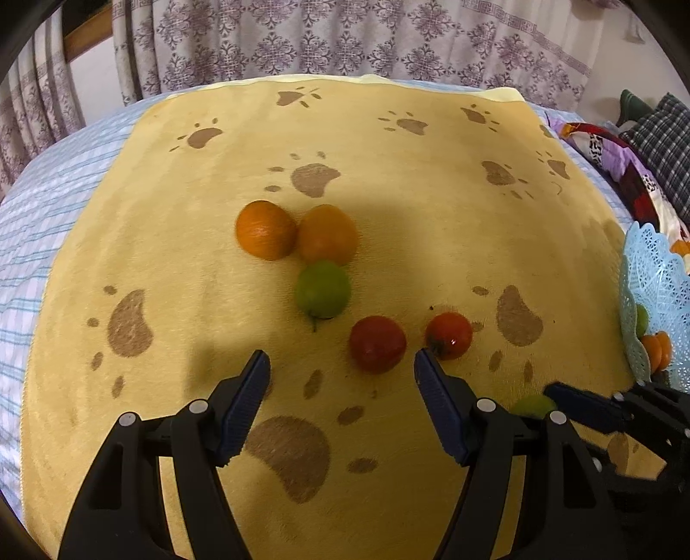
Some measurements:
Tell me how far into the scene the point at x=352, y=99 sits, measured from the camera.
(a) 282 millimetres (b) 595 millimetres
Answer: (a) 282 millimetres
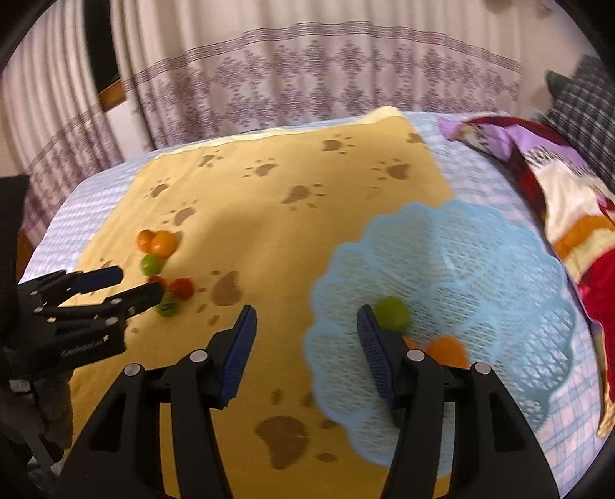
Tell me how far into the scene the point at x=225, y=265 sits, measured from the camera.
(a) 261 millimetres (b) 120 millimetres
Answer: (a) 261 millimetres
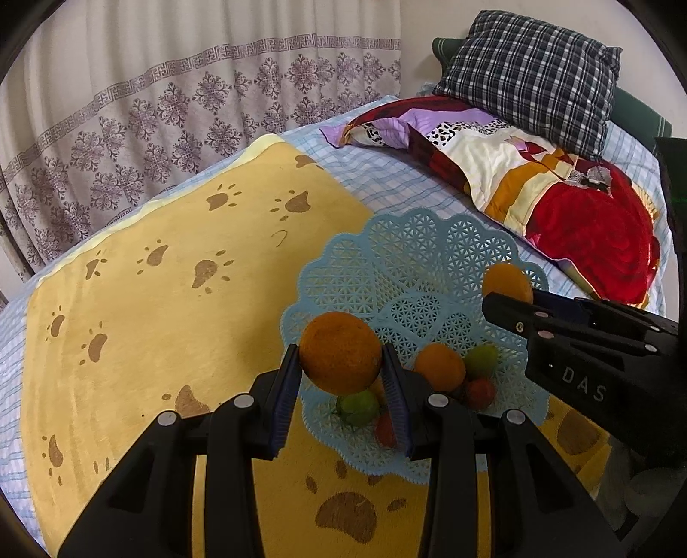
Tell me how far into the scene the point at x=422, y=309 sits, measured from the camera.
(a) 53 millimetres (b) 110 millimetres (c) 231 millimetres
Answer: (c) 231 millimetres
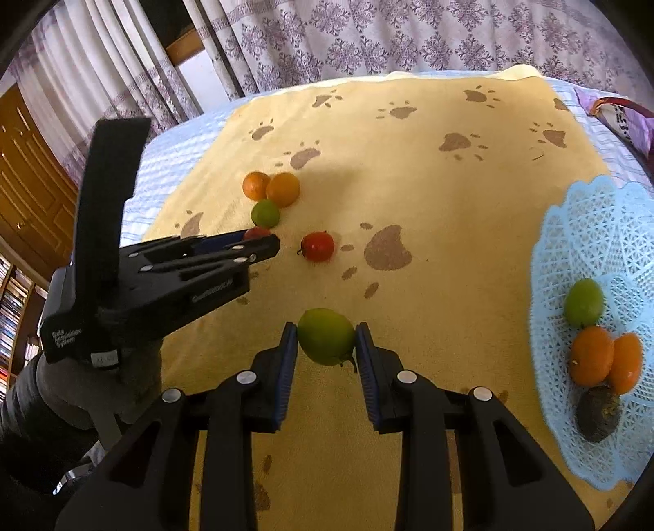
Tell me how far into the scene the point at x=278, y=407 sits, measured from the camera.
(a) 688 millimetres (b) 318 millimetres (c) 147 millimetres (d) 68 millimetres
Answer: (d) 68 millimetres
